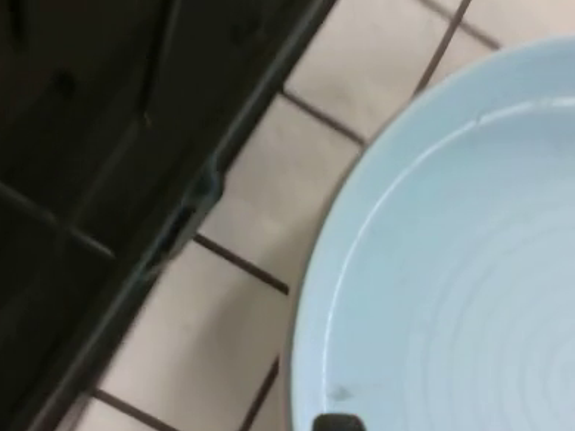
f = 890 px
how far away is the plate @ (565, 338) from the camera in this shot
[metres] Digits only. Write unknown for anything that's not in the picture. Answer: 0.267
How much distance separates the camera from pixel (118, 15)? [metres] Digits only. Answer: 0.259
